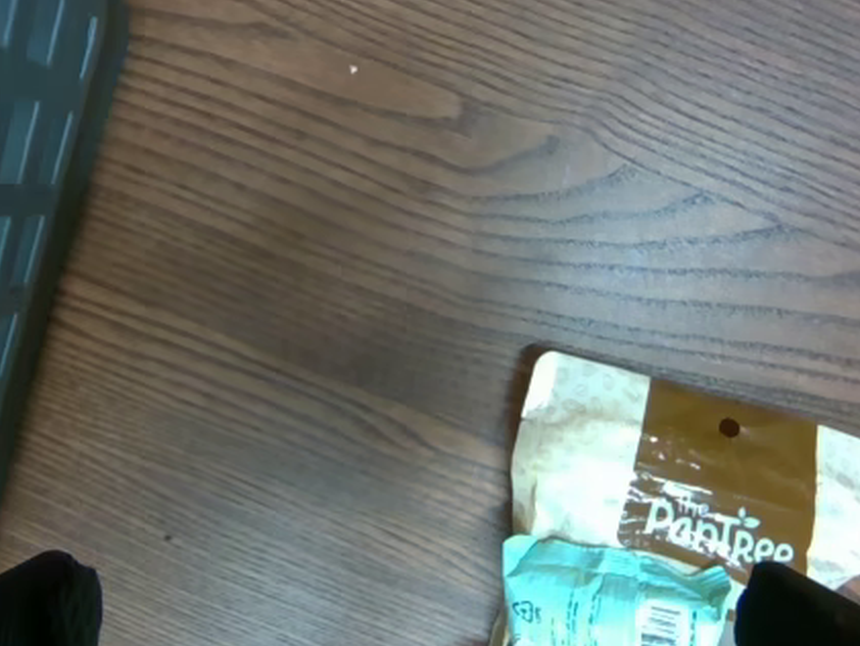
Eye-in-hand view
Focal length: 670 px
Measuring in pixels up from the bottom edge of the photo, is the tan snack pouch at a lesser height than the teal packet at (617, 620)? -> No.
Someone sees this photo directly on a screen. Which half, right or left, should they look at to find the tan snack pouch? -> Right.
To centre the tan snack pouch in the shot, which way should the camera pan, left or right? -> Right.
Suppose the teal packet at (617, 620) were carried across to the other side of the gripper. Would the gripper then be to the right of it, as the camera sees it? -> Yes.
